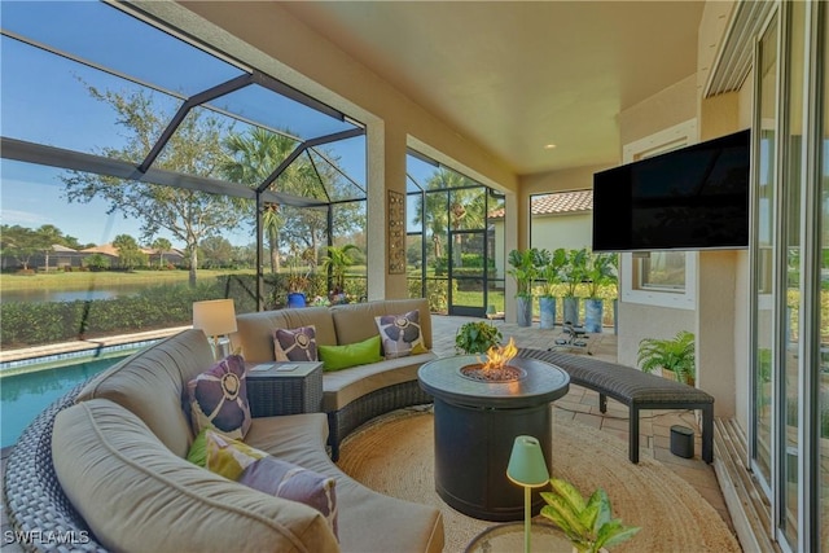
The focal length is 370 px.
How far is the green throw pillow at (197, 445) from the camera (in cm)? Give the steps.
Endpoints: (205, 428), (202, 467)
Real size: about 16.0 cm
Apparent size = sqrt((205 - 202)^2 + (467 - 428)^2) = 39 px
Distance = focal length * real size / apparent size = 370 * 16.0 / 39 = 151.8 cm
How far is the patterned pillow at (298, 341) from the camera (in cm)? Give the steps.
Endpoints: (273, 343), (316, 343)
Real size: about 34.5 cm
Apparent size = 316 - 273 = 43 px
Distance = focal length * real size / apparent size = 370 * 34.5 / 43 = 296.9 cm
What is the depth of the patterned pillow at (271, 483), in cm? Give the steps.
Endpoints: (199, 435), (336, 507)
Real size: about 41.7 cm
Apparent size = sqrt((336 - 199)^2 + (507 - 435)^2) = 155 px
Distance = focal length * real size / apparent size = 370 * 41.7 / 155 = 99.5 cm
